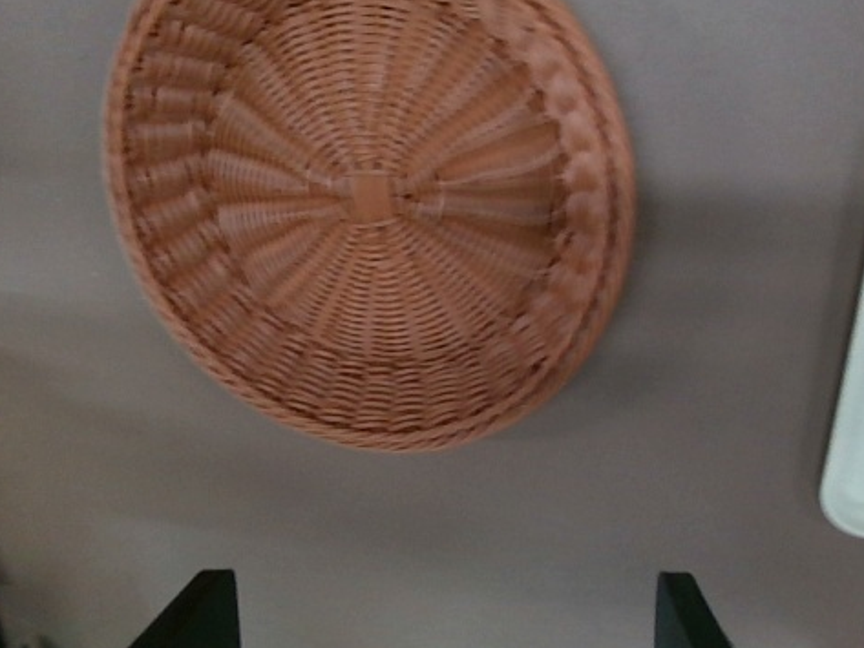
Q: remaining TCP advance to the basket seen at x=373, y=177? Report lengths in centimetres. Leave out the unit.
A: 26.6
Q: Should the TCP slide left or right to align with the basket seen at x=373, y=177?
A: left
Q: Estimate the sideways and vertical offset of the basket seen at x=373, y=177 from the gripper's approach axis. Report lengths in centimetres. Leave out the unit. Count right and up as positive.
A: (-6.2, 11.1)
